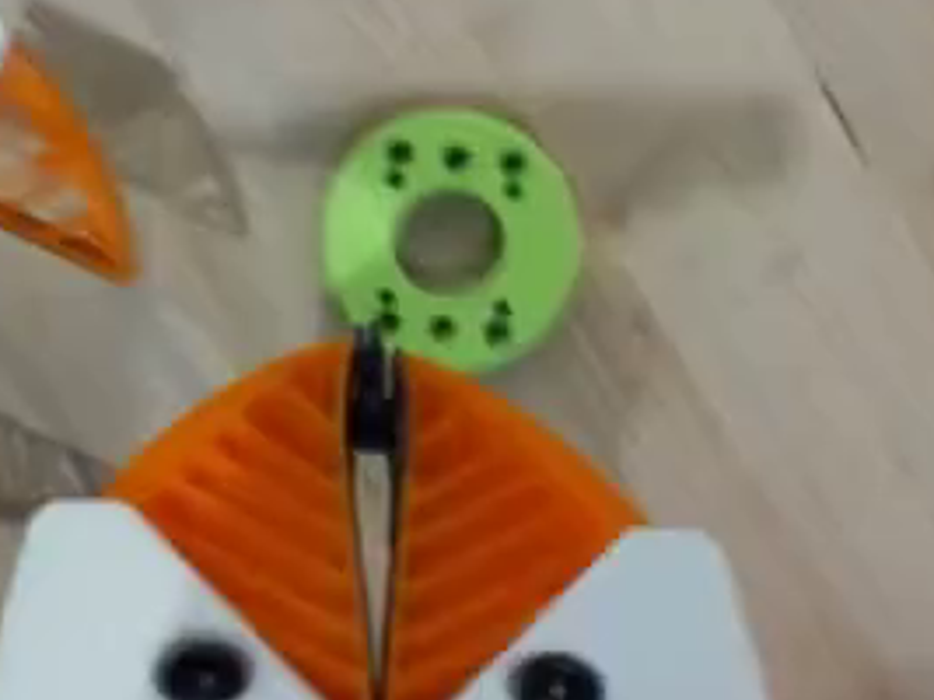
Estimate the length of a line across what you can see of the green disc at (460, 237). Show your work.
True span ≈ 8.8 cm
Opposite edges: (331, 191), (575, 278)
Span in pixels = √((575 − 331)² + (278 − 191)²) = 259 px
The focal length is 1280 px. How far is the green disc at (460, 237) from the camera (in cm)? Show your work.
Distance = focal length × true span / span in pixels = 1280 × 8.8 / 259 = 43.5 cm
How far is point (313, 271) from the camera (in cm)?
45.5
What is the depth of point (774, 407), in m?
0.464
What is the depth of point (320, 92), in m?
0.443
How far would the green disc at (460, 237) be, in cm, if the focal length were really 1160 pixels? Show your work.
Distance = focal length × true span / span in pixels = 1160 × 8.8 / 259 = 39.4 cm
